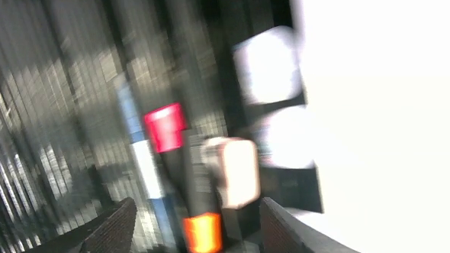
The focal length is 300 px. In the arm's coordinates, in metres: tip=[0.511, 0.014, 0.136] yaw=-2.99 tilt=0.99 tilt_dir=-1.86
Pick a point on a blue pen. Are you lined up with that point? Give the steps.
Blue pen: at (161, 201)
Where the gripper would land if lowered vertically: (123, 202)
Gap right in the picture ≈ 0.032 m
Gap up in the picture ≈ 0.000 m
Picture right, in the arm's axes = (cos(yaw), sin(yaw)) = (cos(-2.99), sin(-2.99)) = (-0.989, -0.151)
Picture up, in the arm's axes = (-sin(yaw), cos(yaw)) = (0.151, -0.989)
Move = gap right × picture right + gap up × picture up = 0.032 × (-0.989, -0.151) + 0.000 × (0.151, -0.989) = (-0.032, -0.005) m
New position = tip + move = (0.511, 0.014) + (-0.032, -0.005) = (0.479, 0.009) m
Length of the move = √((-0.032)² + (-0.005)²) = 0.032 m
Lined up (within 0.02 m)? 0.032 ≥ 0.02, so no
